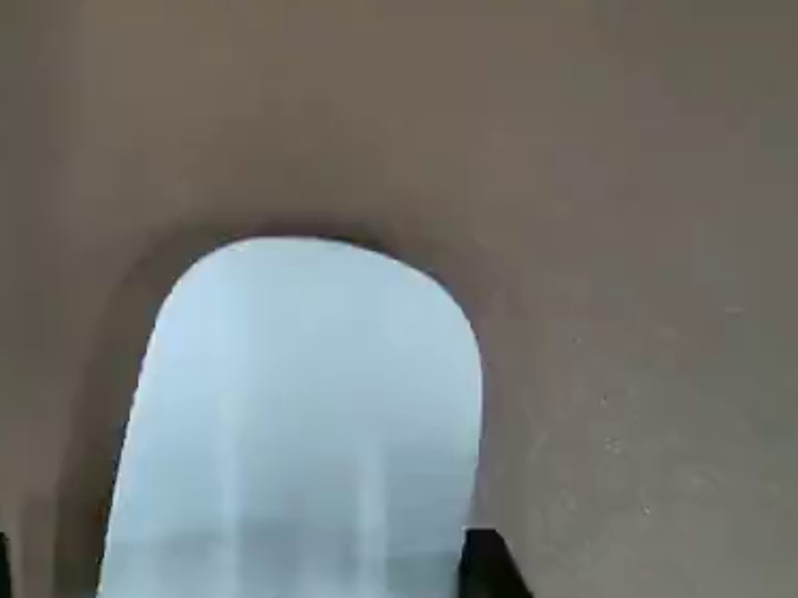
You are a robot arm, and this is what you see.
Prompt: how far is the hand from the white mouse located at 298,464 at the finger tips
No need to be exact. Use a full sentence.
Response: The distance from the fingertips to the white mouse located at 298,464 is 3 centimeters.

